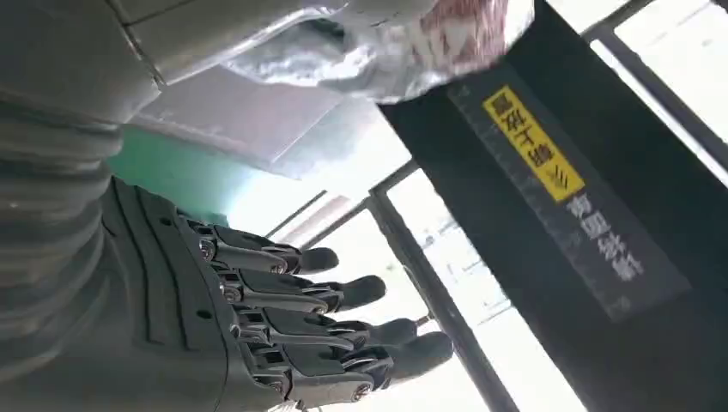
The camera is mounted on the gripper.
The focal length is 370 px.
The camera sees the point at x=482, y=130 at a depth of 11.3 inches.
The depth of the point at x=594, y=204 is 9.8 inches.
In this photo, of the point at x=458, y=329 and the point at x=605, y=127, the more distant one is the point at x=458, y=329.
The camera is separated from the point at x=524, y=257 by 10.5 inches.
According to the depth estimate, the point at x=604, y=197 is 9.7 inches from the camera.
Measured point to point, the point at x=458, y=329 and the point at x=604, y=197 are 104.4 inches apart.
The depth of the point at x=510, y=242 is 10.6 inches.
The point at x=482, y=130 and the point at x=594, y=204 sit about 3.7 inches from each other.
